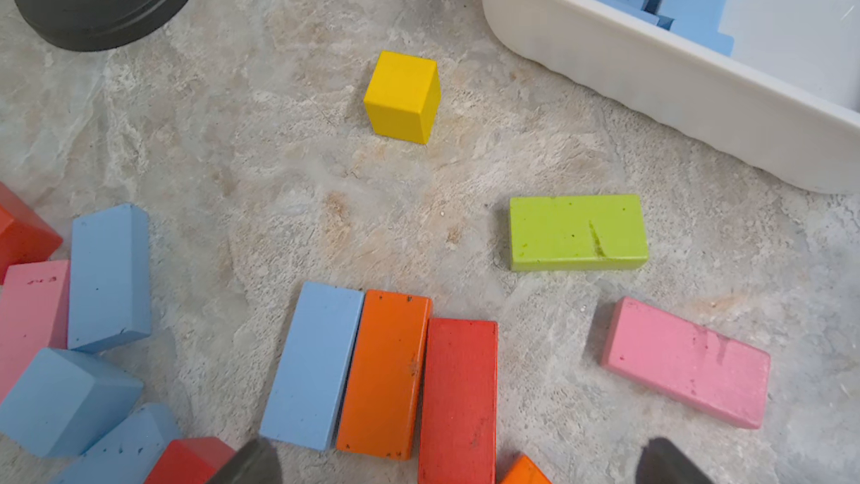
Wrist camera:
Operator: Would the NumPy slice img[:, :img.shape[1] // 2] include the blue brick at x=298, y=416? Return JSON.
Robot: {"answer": "yes"}
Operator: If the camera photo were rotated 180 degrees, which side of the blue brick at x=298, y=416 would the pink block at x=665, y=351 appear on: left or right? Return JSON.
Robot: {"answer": "left"}
